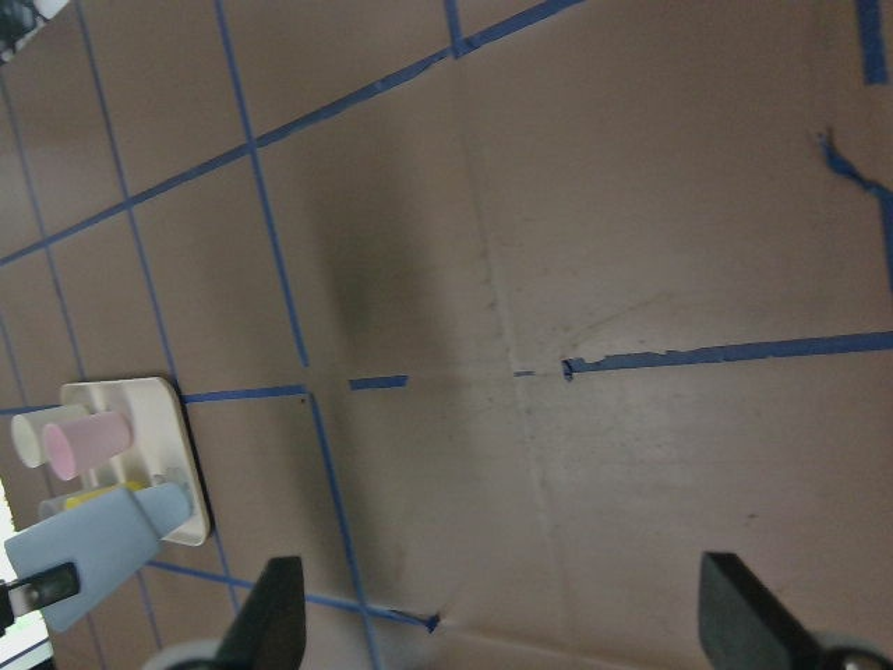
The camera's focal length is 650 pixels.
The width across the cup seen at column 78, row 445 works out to 64 millimeters.
